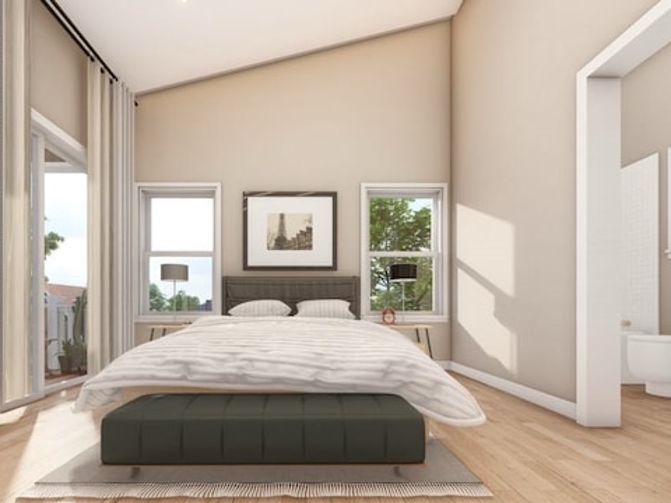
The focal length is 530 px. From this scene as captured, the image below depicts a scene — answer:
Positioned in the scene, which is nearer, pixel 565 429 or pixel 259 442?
pixel 259 442

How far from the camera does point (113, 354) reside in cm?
481

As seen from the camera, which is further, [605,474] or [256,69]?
[256,69]

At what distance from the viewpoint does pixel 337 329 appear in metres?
3.08

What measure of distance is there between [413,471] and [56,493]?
4.53 ft

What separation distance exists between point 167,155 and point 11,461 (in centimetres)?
383

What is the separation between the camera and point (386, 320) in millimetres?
5501

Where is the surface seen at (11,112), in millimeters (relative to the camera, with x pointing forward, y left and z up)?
(3347, 2122, 912)

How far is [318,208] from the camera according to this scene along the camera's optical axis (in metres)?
5.57

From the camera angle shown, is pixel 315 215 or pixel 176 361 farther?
pixel 315 215

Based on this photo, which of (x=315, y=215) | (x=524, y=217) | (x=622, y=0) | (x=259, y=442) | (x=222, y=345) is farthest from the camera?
(x=315, y=215)

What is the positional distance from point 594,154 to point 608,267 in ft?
2.23

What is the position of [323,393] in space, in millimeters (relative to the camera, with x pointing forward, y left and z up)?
(2348, 55, -630)

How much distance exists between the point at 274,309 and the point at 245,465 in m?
2.84

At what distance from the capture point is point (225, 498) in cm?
190

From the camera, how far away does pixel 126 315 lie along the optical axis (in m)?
5.15

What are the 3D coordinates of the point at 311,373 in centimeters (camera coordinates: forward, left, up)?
(229, 11, -53)

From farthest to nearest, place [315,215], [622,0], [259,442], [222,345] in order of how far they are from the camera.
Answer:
[315,215], [622,0], [222,345], [259,442]

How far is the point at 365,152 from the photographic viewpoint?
18.7ft

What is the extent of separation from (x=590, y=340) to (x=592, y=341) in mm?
11

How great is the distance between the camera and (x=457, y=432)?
9.76 feet

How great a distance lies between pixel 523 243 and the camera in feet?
13.4

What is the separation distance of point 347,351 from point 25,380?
7.69 feet
